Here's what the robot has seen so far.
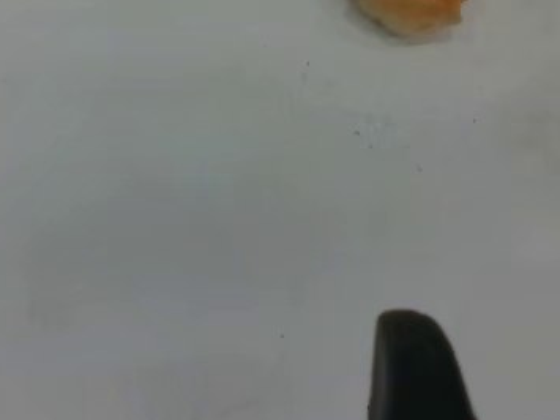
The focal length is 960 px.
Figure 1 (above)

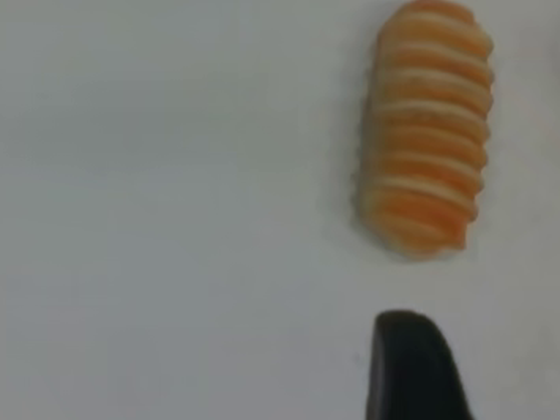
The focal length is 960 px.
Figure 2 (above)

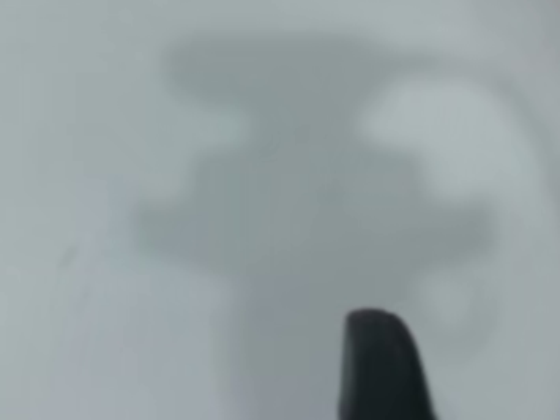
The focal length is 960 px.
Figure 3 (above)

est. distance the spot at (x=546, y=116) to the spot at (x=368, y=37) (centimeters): 8.8
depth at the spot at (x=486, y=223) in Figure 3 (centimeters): 45.4
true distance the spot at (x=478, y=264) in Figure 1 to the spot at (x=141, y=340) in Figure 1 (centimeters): 16.3
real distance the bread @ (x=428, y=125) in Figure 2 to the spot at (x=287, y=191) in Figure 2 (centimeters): 8.2
